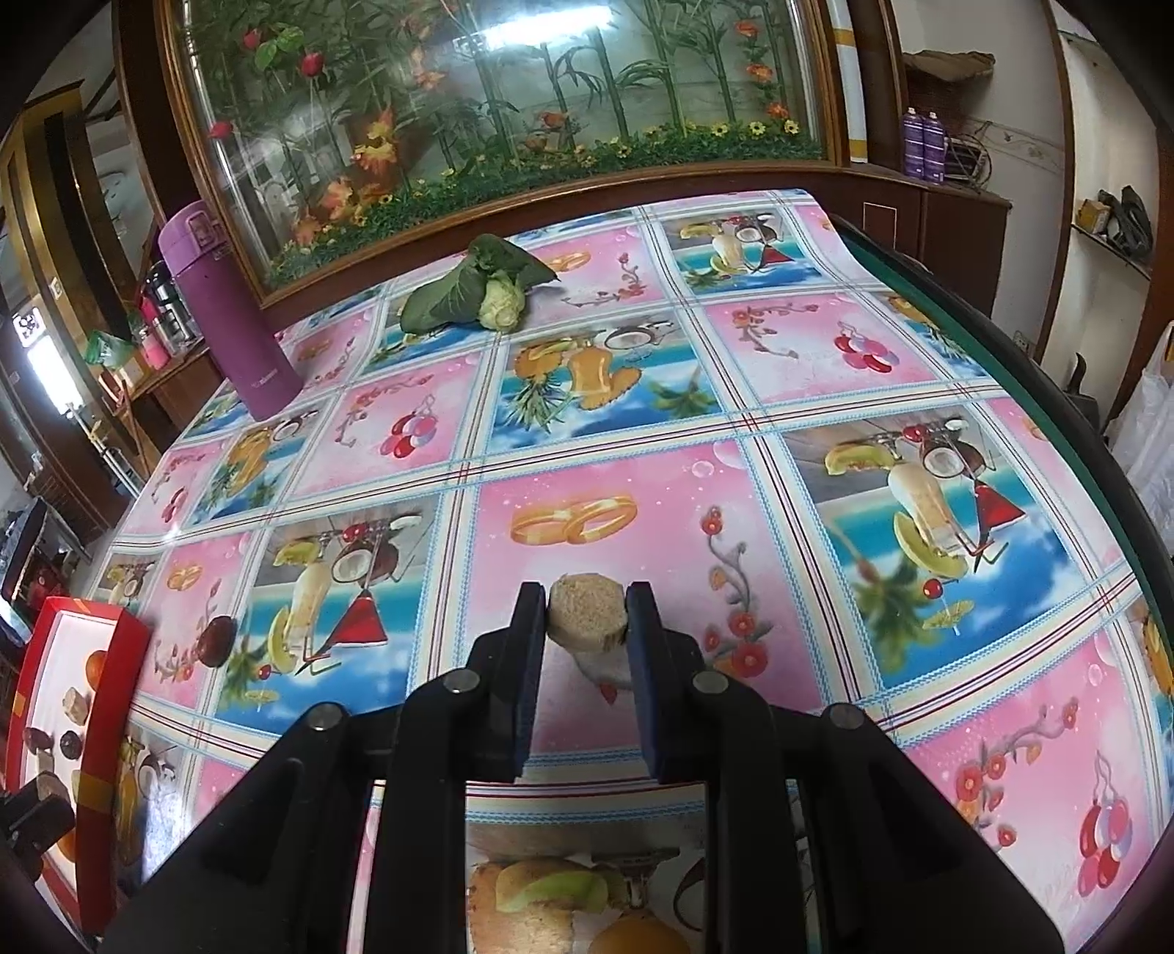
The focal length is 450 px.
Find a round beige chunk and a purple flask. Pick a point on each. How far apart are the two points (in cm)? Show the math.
Round beige chunk: pixel (588, 617), depth ~ 11.8 cm
Purple flask: pixel (266, 376), depth ~ 34.1 cm
Difference across the image ~ 32.8 cm
Depth difference = 34.1 - 11.8 = 22.3 cm
Straight-line distance = sqrt(difference across the image**2 + depth difference**2) = sqrt(32.8**2 + 22.3**2) = 39.7 cm
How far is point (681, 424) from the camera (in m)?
0.221
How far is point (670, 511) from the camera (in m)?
0.185
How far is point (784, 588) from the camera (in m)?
0.149
